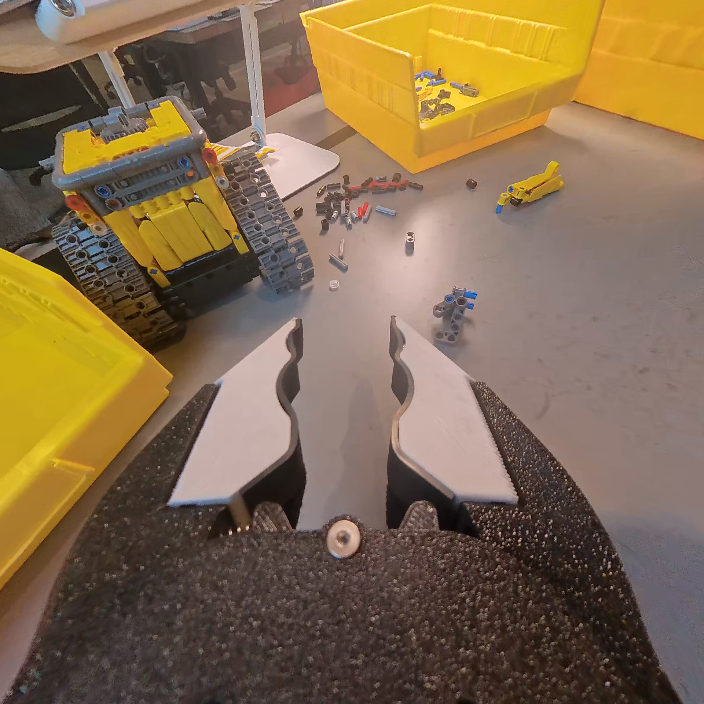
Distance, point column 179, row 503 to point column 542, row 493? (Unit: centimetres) 7.7cm
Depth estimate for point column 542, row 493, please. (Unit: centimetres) 6.4cm
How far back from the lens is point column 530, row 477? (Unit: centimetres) 6.7cm
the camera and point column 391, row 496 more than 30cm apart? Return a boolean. False
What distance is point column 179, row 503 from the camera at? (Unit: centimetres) 6.1cm
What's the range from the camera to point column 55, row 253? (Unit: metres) 0.331m
